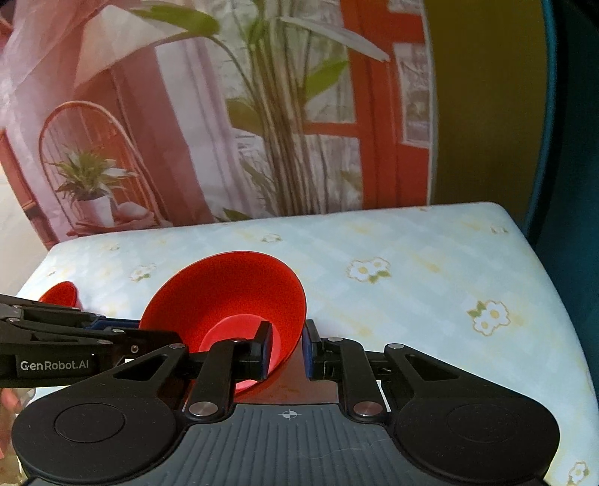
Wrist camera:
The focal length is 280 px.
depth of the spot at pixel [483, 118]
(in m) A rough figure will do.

0.29 metres.

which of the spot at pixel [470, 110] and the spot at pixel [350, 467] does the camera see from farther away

The spot at pixel [470, 110].

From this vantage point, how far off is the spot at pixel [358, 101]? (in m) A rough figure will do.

0.33 metres.

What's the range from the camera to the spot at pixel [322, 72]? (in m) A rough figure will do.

0.31 metres.

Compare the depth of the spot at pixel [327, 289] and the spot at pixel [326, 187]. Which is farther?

The spot at pixel [326, 187].

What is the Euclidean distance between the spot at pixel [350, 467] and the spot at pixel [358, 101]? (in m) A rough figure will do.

0.39 metres.

